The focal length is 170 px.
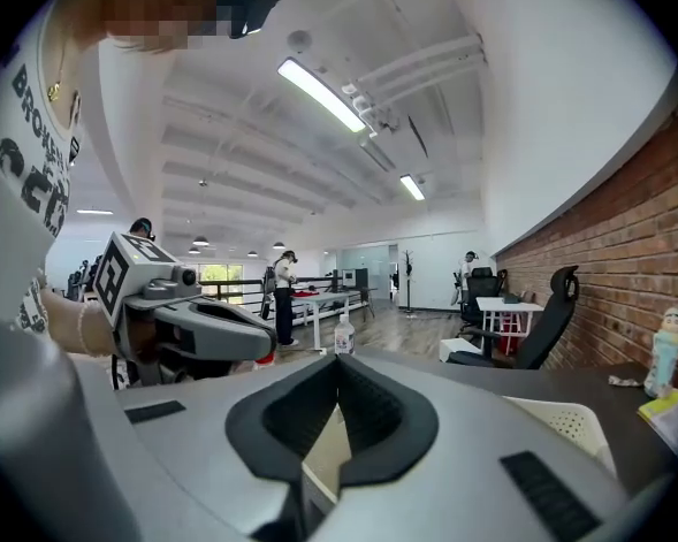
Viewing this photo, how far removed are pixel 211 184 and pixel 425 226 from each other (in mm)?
5965

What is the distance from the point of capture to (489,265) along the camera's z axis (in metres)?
3.492

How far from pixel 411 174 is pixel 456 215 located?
189.5 cm

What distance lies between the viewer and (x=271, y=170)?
3.563 meters

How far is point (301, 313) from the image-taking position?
13.669ft

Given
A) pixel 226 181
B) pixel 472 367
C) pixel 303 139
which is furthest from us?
pixel 226 181

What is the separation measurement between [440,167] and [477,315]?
115.22 inches

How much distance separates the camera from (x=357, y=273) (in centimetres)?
427.4

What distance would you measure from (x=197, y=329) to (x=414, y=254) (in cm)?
517.8

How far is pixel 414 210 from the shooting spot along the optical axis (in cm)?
472.7

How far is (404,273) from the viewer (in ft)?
16.020

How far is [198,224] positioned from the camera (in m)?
5.136

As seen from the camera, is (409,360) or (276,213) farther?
(276,213)

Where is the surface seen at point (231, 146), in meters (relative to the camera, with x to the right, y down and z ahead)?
(-2.124, -2.469, 2.681)

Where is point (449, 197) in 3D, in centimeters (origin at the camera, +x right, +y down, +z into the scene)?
(304.2, -202.6, 410.2)

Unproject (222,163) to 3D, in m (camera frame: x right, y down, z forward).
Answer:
(-2.628, -2.421, 3.121)

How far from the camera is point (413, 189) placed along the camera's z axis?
3337 mm

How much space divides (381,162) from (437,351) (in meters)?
2.960

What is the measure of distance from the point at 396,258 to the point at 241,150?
483.6 cm

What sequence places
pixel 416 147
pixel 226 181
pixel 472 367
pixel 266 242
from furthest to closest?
1. pixel 266 242
2. pixel 226 181
3. pixel 416 147
4. pixel 472 367

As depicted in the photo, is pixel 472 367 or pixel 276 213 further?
pixel 276 213

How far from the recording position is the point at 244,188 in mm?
4101

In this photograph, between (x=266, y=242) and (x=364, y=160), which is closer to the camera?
(x=364, y=160)
